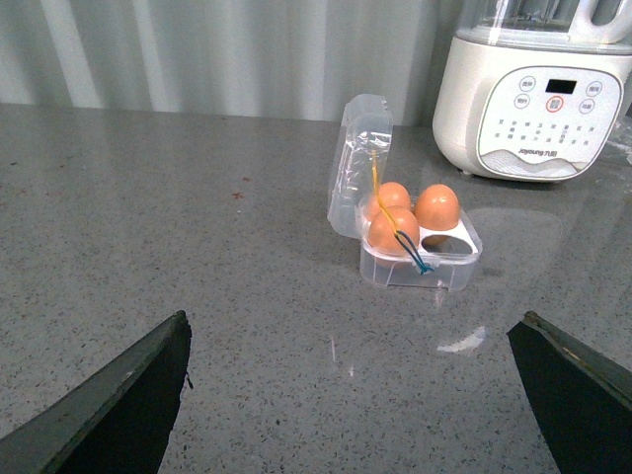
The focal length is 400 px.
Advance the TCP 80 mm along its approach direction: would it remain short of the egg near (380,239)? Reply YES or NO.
YES.
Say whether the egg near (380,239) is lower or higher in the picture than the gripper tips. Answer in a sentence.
In the picture, the egg near (380,239) appears higher than the gripper tips.
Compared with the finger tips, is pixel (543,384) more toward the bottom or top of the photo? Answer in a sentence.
Pixel (543,384) is nearer the bottom of the photo than the finger tips.
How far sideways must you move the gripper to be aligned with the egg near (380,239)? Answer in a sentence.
Laterally, the egg near (380,239) lies away from the gripper tips by 44 mm right.
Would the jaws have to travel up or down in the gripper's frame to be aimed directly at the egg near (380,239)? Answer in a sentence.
In the tool frame, the vertical direction toward the egg near (380,239) is down.
